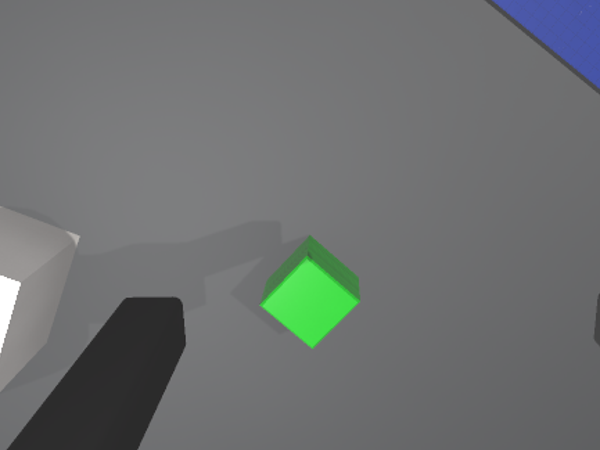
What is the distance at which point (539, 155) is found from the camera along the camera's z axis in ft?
0.82

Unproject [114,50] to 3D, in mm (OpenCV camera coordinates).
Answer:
(-70, -66, 249)

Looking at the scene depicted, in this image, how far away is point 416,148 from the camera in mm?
253

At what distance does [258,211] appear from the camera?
26.4 cm

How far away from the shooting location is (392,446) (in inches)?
11.47

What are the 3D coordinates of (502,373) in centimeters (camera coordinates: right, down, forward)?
(8.7, 6.4, 27.8)

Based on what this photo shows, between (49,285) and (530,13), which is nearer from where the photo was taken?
(49,285)

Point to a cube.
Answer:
(311, 292)

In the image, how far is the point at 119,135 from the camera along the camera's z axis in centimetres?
25.8

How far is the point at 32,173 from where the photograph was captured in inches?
10.41

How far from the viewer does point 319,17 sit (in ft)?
0.79

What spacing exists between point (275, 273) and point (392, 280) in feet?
0.16

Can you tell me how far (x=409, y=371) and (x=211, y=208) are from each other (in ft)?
0.36

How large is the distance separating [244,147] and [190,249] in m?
0.05

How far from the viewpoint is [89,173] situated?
0.26m

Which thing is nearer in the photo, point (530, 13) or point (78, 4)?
point (78, 4)

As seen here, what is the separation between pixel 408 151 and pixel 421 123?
1.2cm
